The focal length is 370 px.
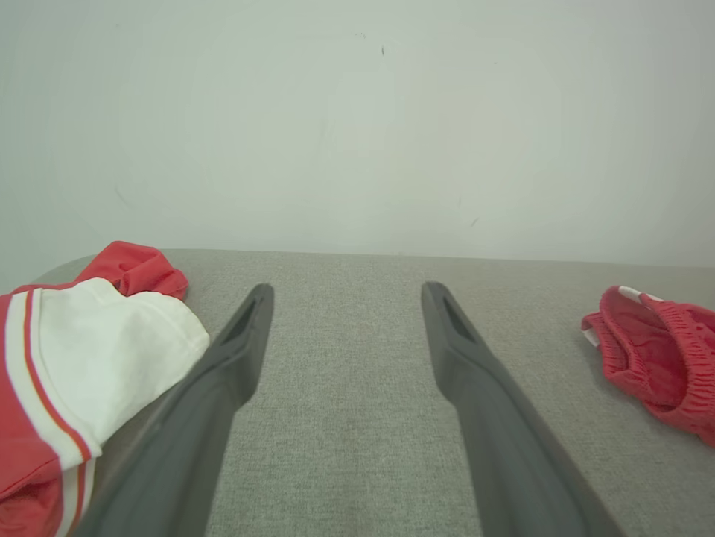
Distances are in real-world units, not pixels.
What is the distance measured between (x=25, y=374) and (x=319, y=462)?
0.17 metres

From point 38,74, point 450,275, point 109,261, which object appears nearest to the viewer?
point 109,261

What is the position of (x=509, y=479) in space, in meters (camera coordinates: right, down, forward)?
(0.026, 0.036, 0.060)

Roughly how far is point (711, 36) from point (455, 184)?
1.444 ft

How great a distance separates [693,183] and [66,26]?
102.1cm

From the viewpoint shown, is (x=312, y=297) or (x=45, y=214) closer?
(x=312, y=297)

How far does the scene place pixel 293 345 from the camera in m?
0.28

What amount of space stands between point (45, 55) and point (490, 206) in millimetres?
706

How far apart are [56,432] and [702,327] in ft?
1.27

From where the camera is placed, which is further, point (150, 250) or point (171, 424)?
point (150, 250)

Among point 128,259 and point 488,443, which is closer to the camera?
point 488,443

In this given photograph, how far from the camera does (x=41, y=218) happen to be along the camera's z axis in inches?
22.12

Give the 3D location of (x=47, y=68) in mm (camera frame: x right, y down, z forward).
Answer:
(-437, -284, 484)

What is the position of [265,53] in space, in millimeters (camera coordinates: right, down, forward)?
(-127, -300, 506)

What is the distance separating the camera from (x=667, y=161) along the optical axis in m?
0.62

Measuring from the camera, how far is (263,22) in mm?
491

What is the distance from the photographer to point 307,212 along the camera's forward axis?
601 millimetres

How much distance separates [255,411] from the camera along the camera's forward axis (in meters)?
0.23

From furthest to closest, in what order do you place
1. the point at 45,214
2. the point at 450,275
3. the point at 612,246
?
1. the point at 612,246
2. the point at 45,214
3. the point at 450,275

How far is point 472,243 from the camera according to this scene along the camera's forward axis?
2.139 feet

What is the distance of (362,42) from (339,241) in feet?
0.96

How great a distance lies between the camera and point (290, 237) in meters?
0.61

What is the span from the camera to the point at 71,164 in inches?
21.08
